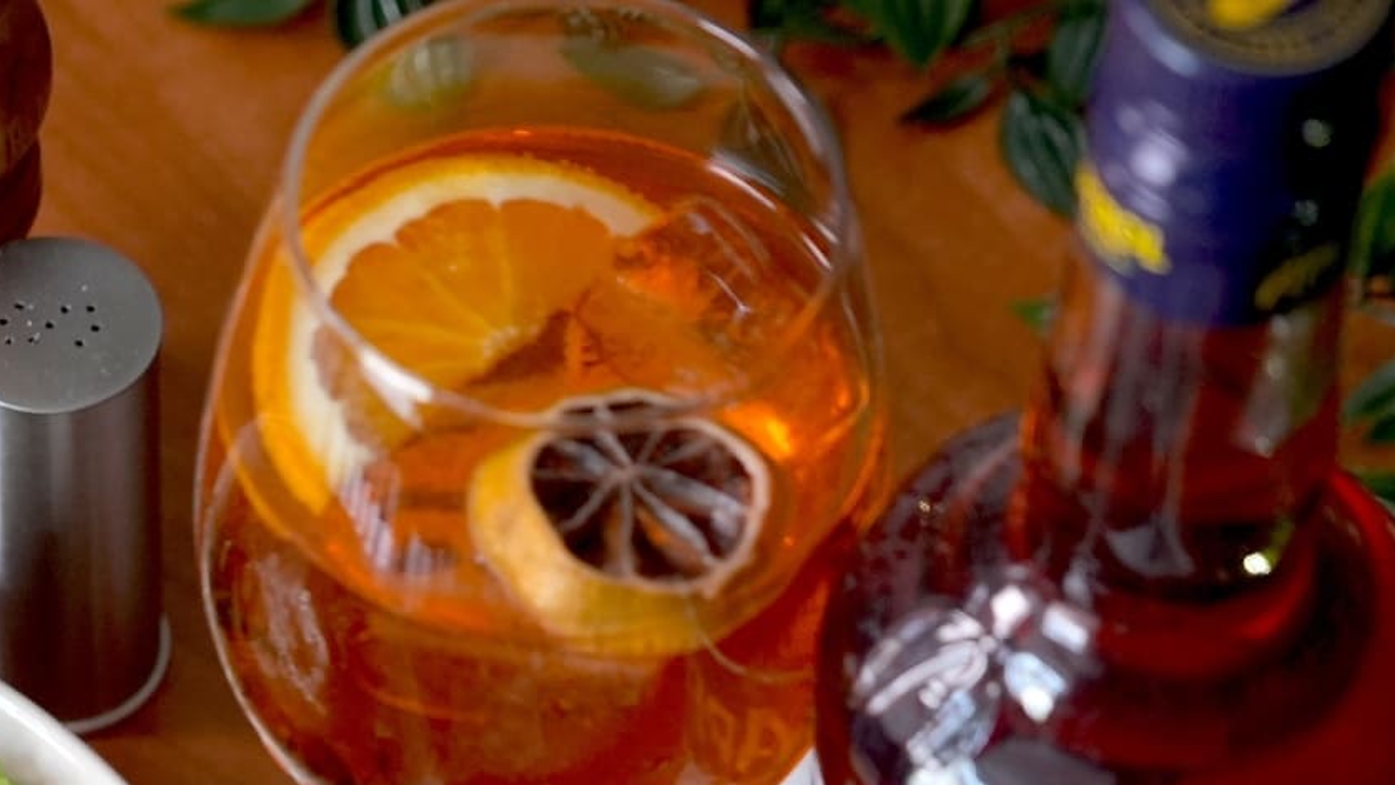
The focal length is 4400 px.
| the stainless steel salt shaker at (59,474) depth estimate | 705 mm |
